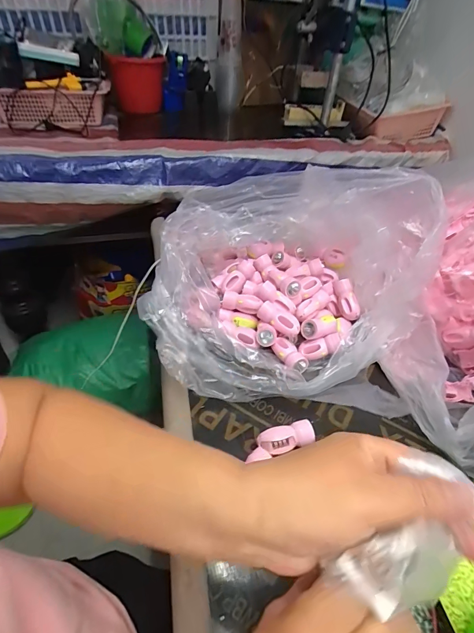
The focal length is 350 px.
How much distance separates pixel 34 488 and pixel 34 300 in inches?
42.81

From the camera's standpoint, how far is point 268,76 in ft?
4.102

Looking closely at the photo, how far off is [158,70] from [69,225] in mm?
644

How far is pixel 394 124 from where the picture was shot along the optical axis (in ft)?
3.517

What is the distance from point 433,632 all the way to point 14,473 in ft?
1.243

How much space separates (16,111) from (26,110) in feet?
0.098

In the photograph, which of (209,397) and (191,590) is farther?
(209,397)

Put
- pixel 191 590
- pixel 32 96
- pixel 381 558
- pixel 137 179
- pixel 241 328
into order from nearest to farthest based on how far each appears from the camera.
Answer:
pixel 381 558
pixel 191 590
pixel 241 328
pixel 137 179
pixel 32 96

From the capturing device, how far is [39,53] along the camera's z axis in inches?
37.77

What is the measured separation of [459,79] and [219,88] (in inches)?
29.99

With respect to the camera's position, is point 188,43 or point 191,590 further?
point 188,43

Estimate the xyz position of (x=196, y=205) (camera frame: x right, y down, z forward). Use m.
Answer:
(-0.064, -0.175, 0.554)

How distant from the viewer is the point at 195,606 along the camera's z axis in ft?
1.035

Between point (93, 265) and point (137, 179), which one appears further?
point (93, 265)

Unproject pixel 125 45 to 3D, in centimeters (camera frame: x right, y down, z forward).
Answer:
(-36.2, -87.5, 113.4)

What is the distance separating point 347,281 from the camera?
57.4cm

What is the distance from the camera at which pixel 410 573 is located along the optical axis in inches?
7.31

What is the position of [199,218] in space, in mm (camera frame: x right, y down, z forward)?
(-60, -159, 568)

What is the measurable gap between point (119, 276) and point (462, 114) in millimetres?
1223

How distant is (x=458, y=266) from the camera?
0.557 m

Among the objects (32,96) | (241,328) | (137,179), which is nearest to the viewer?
(241,328)

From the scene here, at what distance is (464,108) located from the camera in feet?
3.489

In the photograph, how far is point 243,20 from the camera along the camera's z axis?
3.577 feet
